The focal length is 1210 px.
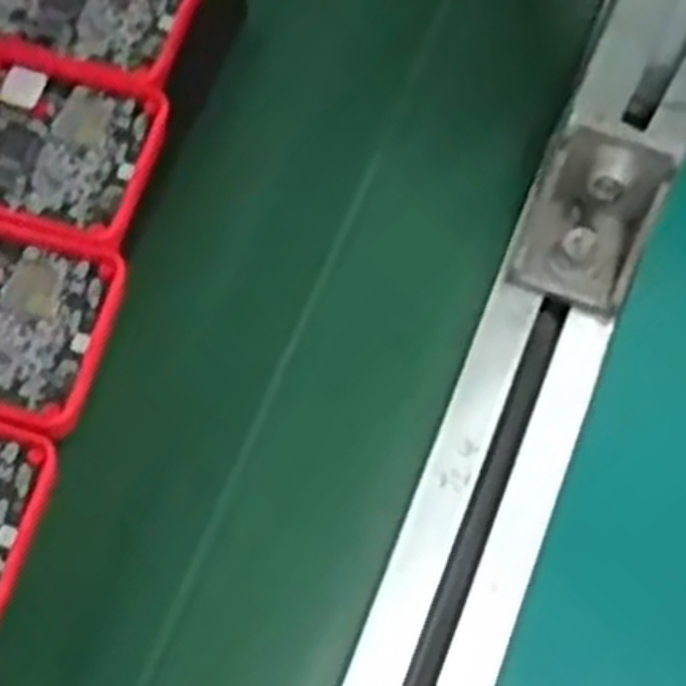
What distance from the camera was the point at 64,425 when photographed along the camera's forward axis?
1.117ft

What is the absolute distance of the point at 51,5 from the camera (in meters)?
0.42

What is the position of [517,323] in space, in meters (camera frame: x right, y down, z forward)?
(0.054, -0.005, 0.399)

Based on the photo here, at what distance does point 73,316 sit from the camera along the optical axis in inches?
14.18

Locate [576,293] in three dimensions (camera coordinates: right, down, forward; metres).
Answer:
(0.072, -0.014, 0.402)

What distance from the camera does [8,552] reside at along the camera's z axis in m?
0.32

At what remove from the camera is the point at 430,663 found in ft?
1.11

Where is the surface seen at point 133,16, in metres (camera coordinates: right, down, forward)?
(-0.072, -0.109, 0.421)

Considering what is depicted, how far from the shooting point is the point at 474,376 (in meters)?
0.40

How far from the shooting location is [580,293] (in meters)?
0.40

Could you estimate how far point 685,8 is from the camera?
36.1cm

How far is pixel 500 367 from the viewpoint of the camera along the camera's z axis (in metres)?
0.39
